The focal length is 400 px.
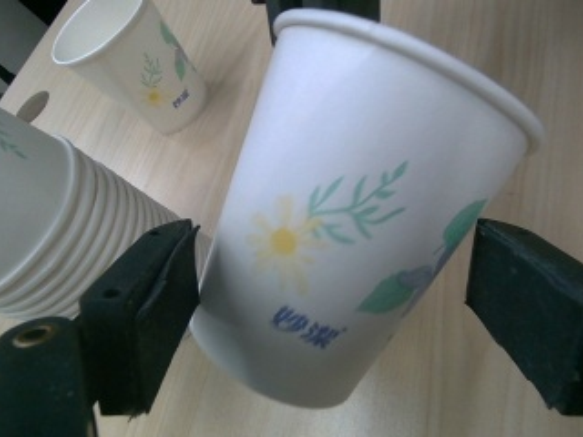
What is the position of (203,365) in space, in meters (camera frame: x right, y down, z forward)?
(-0.044, 0.073, 0.198)

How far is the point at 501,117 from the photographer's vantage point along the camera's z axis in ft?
0.226

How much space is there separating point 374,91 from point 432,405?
0.131 meters

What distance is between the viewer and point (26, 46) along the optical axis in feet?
4.881

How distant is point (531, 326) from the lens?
0.077 metres

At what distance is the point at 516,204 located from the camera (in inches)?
6.69

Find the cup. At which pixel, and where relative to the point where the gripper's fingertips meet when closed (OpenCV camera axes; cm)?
(363, 182), offset (0.3, -1.4, -4.3)

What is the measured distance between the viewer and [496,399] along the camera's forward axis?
0.467 feet

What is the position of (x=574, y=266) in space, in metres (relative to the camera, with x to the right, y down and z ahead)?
(0.053, 0.009, 0.073)

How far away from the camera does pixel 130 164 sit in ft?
0.982

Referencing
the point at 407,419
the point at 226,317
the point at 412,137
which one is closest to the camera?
the point at 412,137

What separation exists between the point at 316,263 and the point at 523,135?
0.047 m

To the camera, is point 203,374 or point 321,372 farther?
point 203,374

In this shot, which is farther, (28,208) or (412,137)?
(28,208)

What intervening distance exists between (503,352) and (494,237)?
0.084m

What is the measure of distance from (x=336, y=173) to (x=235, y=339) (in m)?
0.044

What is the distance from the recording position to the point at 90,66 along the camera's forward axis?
233mm

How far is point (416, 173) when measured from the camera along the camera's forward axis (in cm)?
7.8
